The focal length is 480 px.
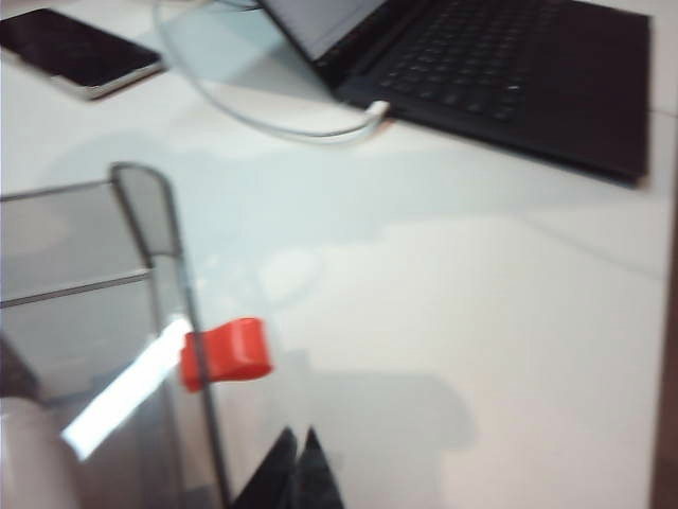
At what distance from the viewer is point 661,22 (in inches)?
19.79

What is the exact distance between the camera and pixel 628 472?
0.612 feet

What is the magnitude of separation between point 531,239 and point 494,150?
87 mm

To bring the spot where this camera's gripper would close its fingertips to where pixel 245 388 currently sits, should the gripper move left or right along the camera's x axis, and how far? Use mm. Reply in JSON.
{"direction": "left", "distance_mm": 34}

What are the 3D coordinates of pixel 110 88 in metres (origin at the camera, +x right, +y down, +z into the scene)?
(-0.176, -0.124, 0.360)

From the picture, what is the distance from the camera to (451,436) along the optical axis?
19.4 centimetres

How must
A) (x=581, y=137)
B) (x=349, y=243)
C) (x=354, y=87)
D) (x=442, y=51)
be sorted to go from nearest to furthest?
(x=349, y=243), (x=581, y=137), (x=354, y=87), (x=442, y=51)

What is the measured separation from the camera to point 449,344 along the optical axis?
0.224 meters

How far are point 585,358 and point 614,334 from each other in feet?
0.077

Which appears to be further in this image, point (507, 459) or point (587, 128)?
point (587, 128)

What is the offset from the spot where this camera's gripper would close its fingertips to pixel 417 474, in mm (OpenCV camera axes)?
(36, 45, 88)

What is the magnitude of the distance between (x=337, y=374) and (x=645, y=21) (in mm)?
491

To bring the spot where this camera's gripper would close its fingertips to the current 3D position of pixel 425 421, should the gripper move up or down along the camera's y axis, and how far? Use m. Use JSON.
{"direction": "down", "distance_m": 0.030}

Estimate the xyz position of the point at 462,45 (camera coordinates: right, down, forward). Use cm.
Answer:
(9.8, -18.0, 41.4)

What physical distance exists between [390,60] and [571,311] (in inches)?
9.86

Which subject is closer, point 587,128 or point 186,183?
point 186,183

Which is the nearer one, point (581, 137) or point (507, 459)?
point (507, 459)

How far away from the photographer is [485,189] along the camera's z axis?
11.98 inches

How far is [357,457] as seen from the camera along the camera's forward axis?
0.612ft

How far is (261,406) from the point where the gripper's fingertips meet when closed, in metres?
0.111

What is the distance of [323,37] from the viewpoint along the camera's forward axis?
0.371 metres

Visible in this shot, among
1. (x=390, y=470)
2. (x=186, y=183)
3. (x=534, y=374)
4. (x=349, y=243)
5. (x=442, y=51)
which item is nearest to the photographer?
(x=390, y=470)

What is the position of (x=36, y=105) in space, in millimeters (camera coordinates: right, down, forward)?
(-225, -109, 349)

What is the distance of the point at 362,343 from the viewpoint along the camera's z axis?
0.222m

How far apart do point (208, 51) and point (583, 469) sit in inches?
16.02

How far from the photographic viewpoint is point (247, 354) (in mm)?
130

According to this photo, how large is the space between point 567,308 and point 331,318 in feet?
0.388
